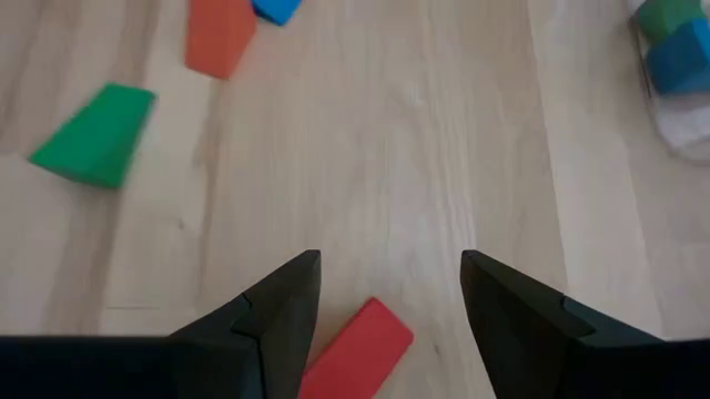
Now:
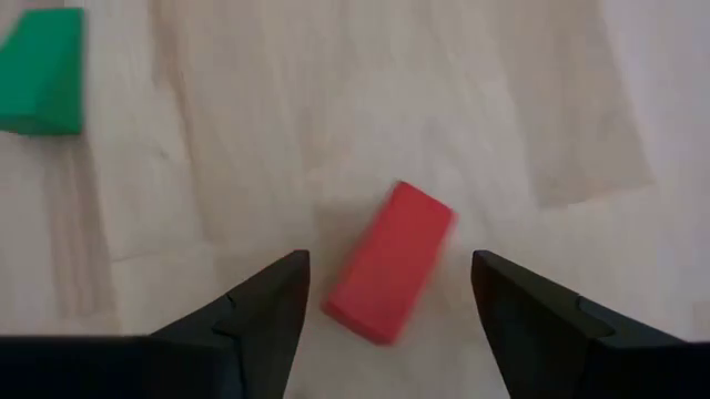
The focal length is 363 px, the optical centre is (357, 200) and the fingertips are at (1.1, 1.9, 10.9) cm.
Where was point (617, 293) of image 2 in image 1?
out of view
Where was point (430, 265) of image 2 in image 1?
[386, 377]
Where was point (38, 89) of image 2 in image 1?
[97, 150]
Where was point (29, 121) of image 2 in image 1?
[80, 174]
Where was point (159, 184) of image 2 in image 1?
[170, 249]
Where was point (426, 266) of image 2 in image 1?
[382, 377]
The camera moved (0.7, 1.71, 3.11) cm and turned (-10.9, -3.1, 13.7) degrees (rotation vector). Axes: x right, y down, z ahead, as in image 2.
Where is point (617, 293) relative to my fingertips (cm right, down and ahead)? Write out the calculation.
Match in image 1: out of view, so can't triangulate
Depth: about 14.2 cm
Right of the camera = (x - centre x) * depth / focal length = (617 - 357) * 14.2 / 363 = 10.2 cm
Down from the camera = (y - centre y) * depth / focal length = (293 - 200) * 14.2 / 363 = 3.6 cm
Offset = (right, down, depth) - fingertips = (10.2, 3.6, 14.2) - (1.1, 1.9, 10.9) = (9.1, 1.7, 3.3) cm
Would the fingertips close on that exact spot? no
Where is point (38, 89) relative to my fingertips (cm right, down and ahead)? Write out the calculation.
Match in image 1: (97, 150)
Lens distortion: small
Corrected for the turn = (97, 150) rotated by (10.9, 3.1, -13.7) degrees = (106, 142)
Disparity in x = 106 - 38 = 68 px
Pixels from centre = 106 - 357 = -251 px
Depth = (focal length * move right - pixels from centre * move ahead) / disparity = (363 * 0.7 - (-251) * 3.11) / 68 = (254.1 - (-780.61)) / 68 = 1034.71 / 68 = 15.2 cm
Right of the camera: about -13.5 cm
Down from the camera: about -4.8 cm
Offset = (right, down, depth) - fingertips = (-13.5, -4.8, 15.2) - (1.1, 1.9, 10.9) = (-14.6, -6.7, 4.3) cm
Would the fingertips close on that exact spot? no
